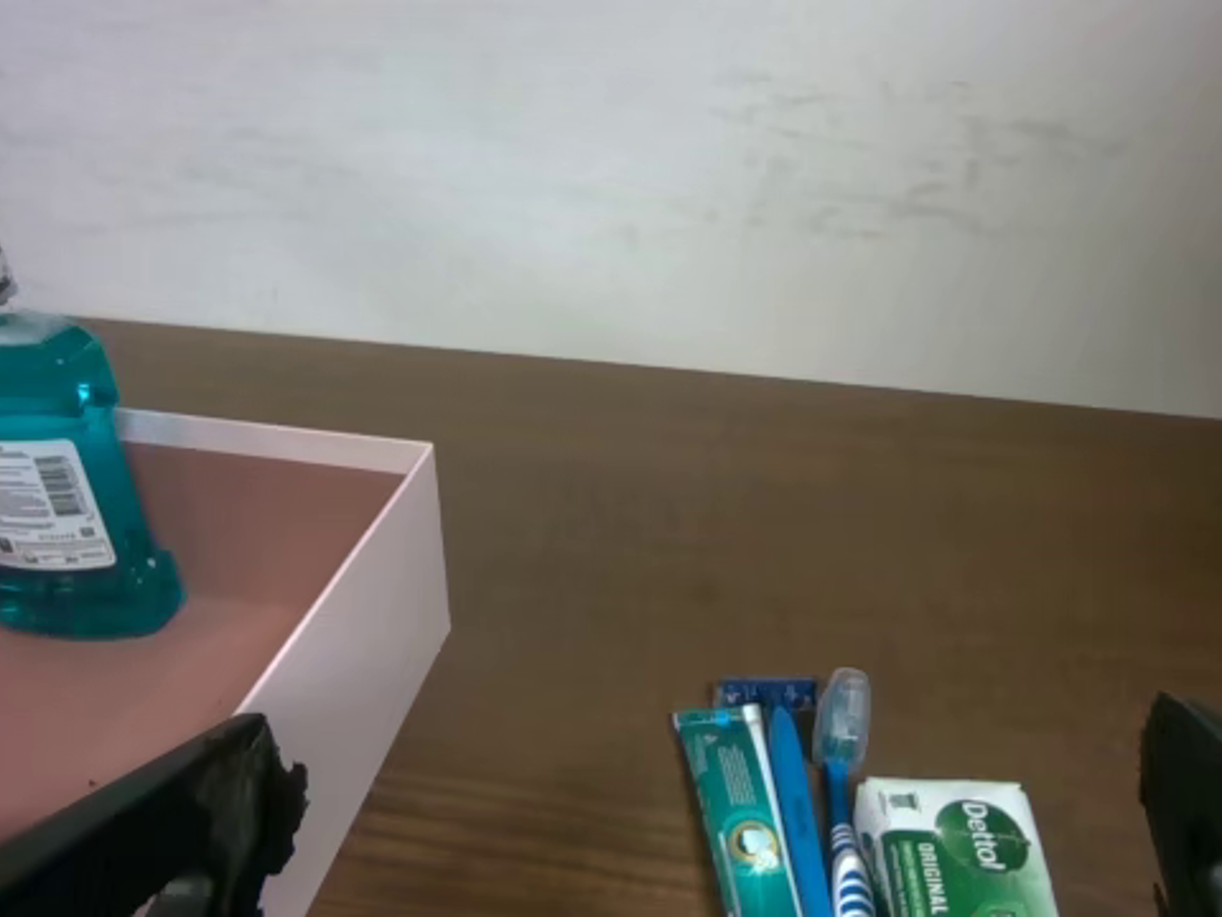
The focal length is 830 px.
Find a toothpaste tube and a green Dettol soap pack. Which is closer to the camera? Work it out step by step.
Toothpaste tube: at (721, 734), depth ≈ 30.5 cm
Green Dettol soap pack: at (948, 829), depth ≈ 25.1 cm
Comparison: 25.1 < 30.5
Answer: green Dettol soap pack
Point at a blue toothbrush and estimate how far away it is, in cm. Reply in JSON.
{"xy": [846, 701], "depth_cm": 30.6}
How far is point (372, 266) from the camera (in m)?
0.62
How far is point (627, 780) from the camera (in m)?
0.30
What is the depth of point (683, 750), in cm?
31.0
